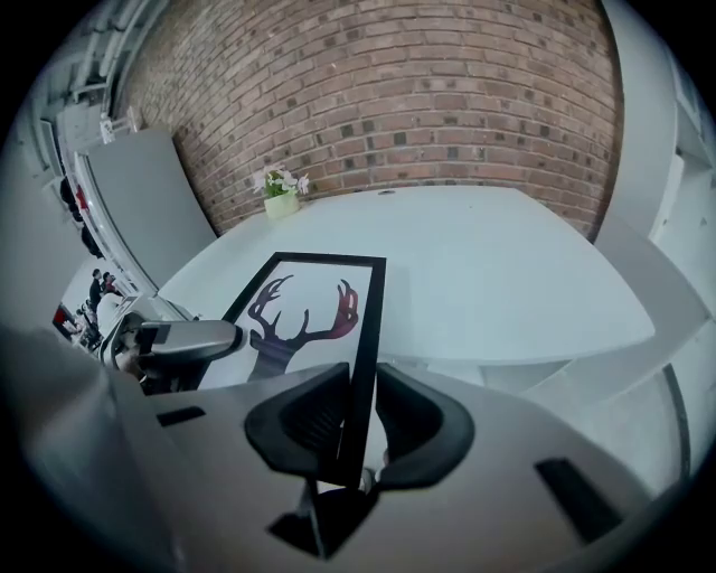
less depth (point (446, 213) vs the small potted plant located at (280, 202)): Point (446, 213).
point (367, 135) z distance from camera: 478 millimeters.
spatial distance point (444, 316) to the small potted plant located at (280, 202): 600 millimeters.
distance from camera to point (448, 231): 269 millimeters.
point (251, 147) camera range: 550 millimeters.
